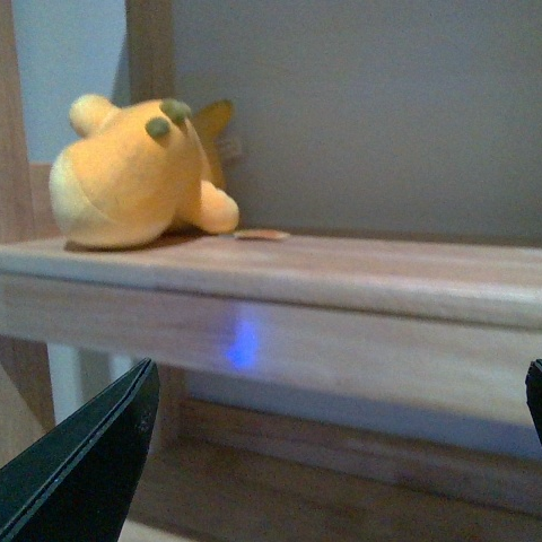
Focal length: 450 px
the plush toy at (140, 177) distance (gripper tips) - 31.6 centimeters.
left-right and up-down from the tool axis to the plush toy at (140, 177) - Left by 14.1 centimeters, down by 4.3 centimeters.
